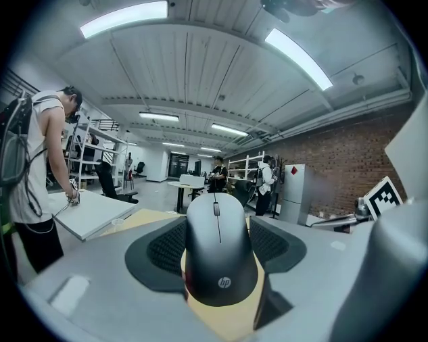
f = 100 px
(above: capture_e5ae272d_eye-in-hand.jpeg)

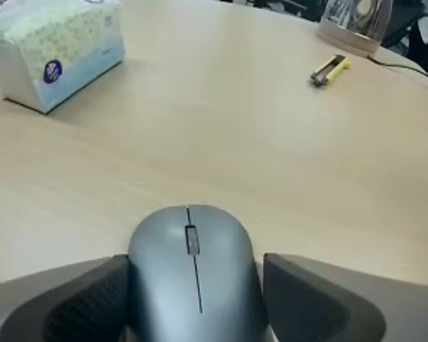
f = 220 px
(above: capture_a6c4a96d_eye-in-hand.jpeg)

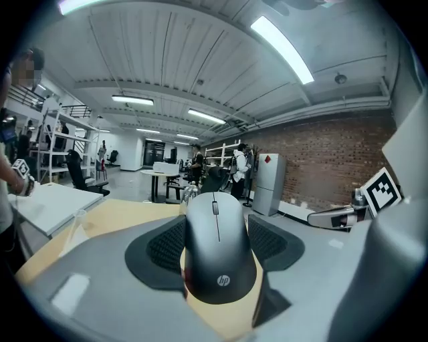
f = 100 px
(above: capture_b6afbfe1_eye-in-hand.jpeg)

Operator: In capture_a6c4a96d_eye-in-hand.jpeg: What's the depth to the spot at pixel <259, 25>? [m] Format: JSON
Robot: {"answer_m": 0.43}
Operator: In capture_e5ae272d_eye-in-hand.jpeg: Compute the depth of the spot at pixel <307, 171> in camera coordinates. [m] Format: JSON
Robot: {"answer_m": 1.76}
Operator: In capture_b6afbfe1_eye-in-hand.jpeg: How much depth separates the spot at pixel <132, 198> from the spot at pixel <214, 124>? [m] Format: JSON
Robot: {"answer_m": 2.08}
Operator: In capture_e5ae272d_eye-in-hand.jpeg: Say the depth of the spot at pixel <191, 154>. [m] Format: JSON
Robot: {"answer_m": 5.13}
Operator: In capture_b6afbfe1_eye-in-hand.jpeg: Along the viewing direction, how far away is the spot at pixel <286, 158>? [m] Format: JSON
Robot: {"answer_m": 2.36}
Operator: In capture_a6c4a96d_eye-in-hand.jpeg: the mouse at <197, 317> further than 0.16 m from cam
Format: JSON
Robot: {"answer": false}
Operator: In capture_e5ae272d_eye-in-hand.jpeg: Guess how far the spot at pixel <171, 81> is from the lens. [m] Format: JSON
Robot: {"answer_m": 1.59}
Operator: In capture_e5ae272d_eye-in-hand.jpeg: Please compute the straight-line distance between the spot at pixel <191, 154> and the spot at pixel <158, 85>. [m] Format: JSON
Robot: {"answer_m": 3.60}
